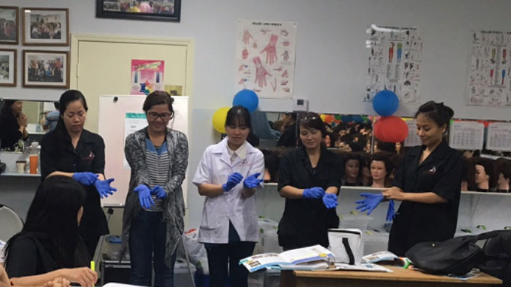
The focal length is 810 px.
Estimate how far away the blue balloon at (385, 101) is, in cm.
646.9
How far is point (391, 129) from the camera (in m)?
6.512
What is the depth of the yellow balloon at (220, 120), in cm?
643.4
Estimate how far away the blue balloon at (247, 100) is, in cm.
637.1
